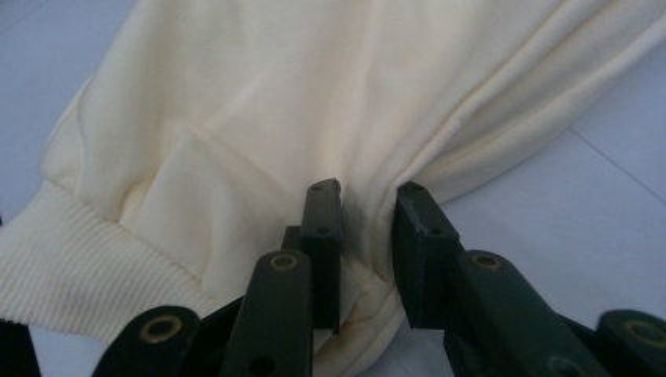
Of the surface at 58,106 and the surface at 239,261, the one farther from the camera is the surface at 58,106.
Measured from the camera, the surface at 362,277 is 9.4 cm away.
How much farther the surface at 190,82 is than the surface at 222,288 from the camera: 3.3 cm.
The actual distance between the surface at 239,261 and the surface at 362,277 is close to 4.2 cm.
